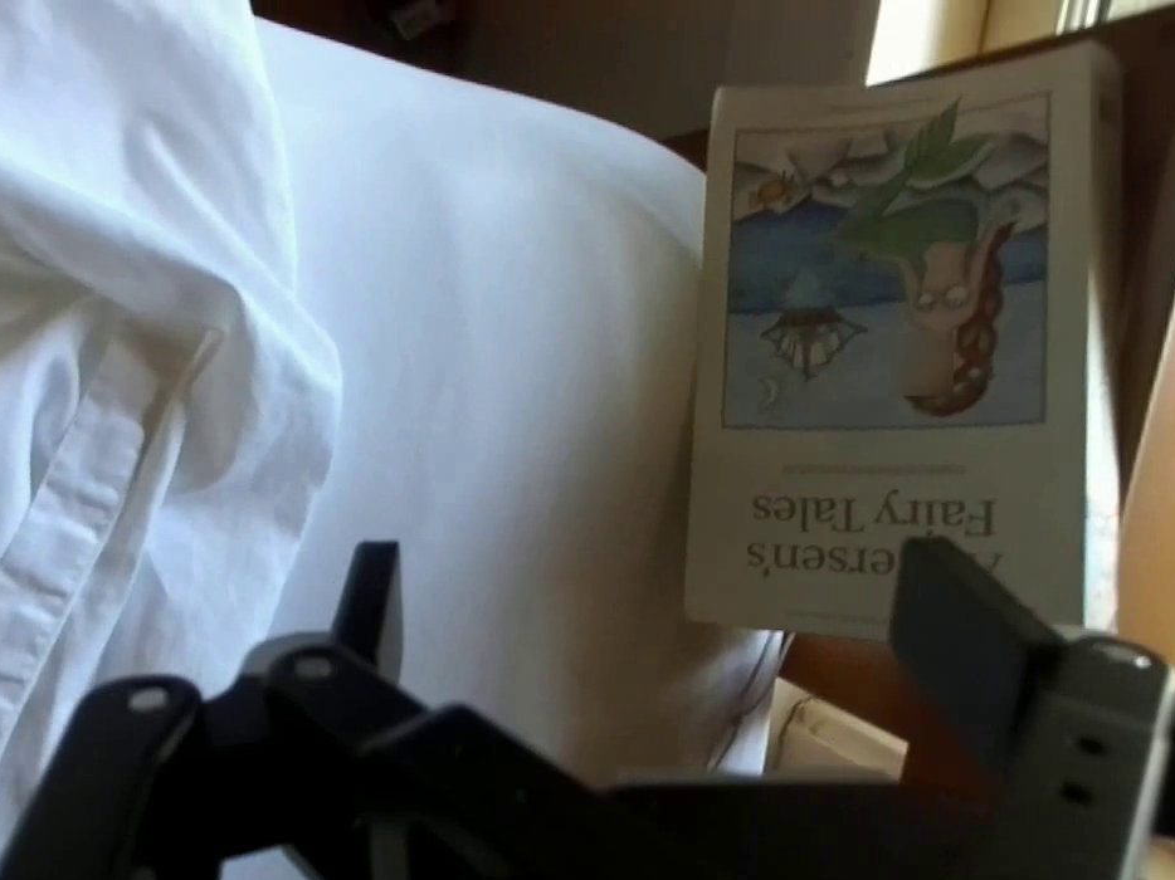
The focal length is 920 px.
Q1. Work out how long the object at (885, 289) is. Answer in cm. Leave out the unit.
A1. 19.7

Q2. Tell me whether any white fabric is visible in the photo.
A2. Yes, there is white fabric.

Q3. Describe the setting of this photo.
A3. It looks like a bedroom, beside a bed or mattress covered in white fabric.

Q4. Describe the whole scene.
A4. A dark gripper reaches in from the bottom of the view, near a book titled Andersen's Fairy Tales that appears upside down, with a mermaid and a ship on its cover. To the left is a surface covered in smooth white fabric, with more rumpled white cloth on top of it. Brown wooden surfaces and a bright area are visible around the edges on the right.

